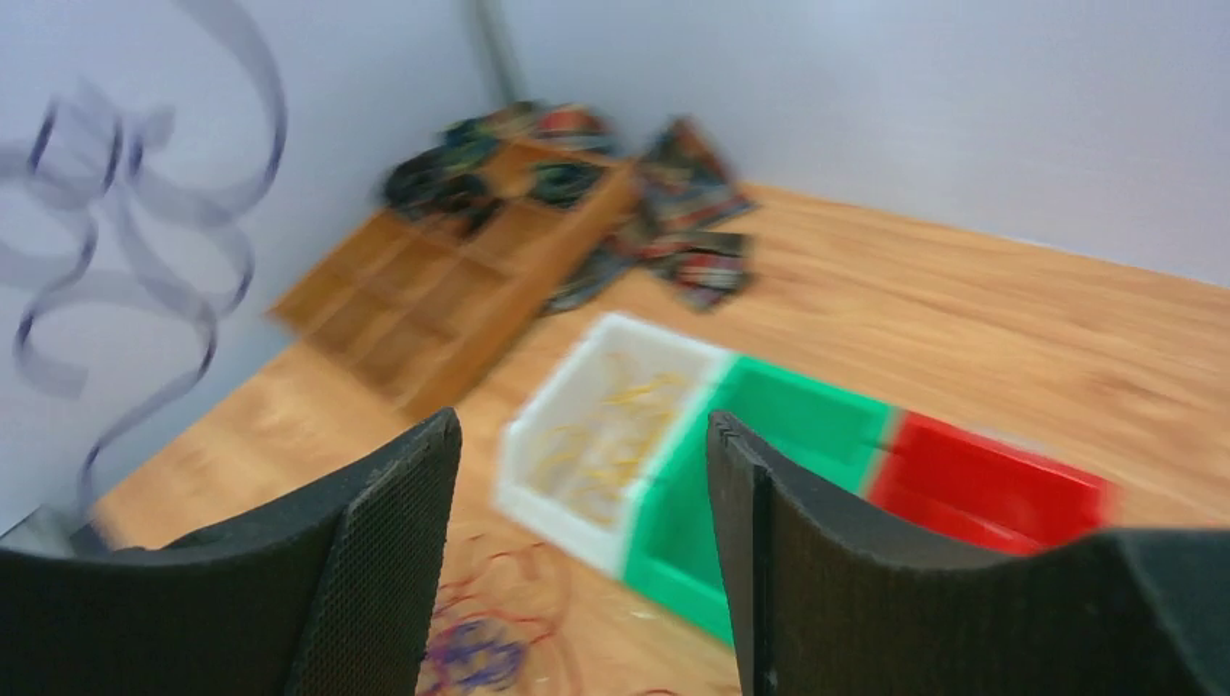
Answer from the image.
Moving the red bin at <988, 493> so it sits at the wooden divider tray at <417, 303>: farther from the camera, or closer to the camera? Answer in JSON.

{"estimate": "farther"}

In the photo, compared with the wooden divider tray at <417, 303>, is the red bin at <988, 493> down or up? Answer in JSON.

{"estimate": "down"}

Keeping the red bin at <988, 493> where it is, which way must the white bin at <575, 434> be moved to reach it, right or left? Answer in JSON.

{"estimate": "right"}

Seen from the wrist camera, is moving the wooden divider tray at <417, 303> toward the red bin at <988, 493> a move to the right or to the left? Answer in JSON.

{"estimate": "right"}

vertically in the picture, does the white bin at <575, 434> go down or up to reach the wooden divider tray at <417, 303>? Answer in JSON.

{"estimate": "up"}

